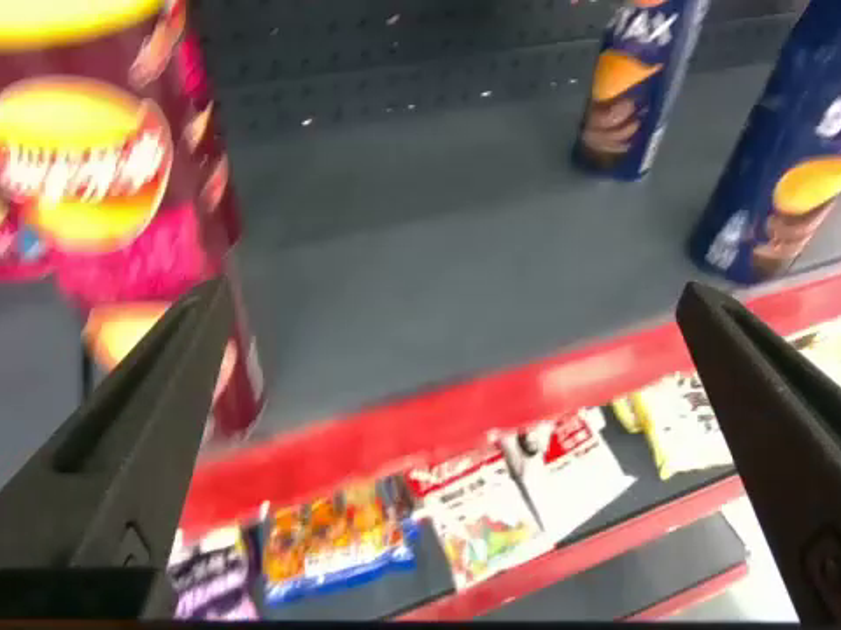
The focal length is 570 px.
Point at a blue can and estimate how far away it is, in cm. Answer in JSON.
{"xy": [652, 32], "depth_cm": 37.8}
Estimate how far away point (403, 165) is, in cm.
45.9
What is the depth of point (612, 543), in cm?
69.5
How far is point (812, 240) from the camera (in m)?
0.401
